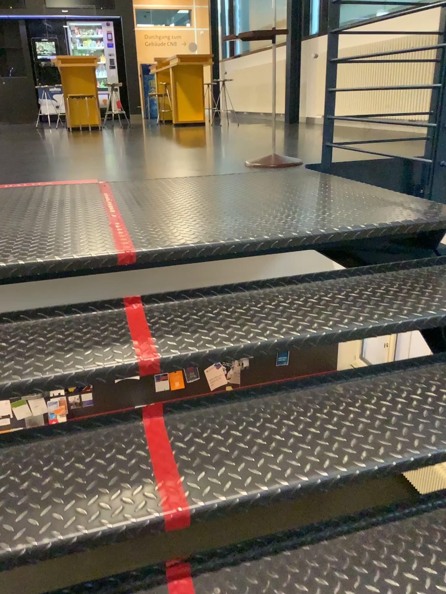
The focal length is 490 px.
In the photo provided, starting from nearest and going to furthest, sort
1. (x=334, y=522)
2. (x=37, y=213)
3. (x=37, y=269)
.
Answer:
(x=334, y=522) → (x=37, y=269) → (x=37, y=213)

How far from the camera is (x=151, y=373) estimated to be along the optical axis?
3.74 feet

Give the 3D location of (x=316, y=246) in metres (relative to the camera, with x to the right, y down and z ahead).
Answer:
(0.30, -0.14, 1.57)

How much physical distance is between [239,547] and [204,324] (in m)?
0.52

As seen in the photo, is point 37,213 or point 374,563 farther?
point 37,213

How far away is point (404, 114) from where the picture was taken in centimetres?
231

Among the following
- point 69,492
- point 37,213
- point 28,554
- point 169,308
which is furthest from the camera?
point 37,213

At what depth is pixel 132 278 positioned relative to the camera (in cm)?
241

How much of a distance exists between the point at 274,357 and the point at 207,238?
42 cm

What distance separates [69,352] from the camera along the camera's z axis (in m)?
1.17

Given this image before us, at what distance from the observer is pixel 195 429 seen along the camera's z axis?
1.15 meters

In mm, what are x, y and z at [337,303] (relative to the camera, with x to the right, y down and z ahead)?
(322, 38, 1384)

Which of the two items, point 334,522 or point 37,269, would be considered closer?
point 334,522

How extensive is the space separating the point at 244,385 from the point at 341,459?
0.31m

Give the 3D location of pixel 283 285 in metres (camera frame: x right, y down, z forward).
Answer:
(0.19, -0.02, 1.54)

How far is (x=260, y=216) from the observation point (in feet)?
5.53

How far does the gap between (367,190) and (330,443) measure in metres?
1.22

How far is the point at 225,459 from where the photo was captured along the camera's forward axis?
106 cm

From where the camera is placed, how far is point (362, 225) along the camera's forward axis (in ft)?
5.09

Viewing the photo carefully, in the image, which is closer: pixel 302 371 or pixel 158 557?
pixel 158 557

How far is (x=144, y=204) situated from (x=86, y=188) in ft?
1.42

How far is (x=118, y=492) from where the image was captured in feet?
3.21

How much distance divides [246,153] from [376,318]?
2083 millimetres
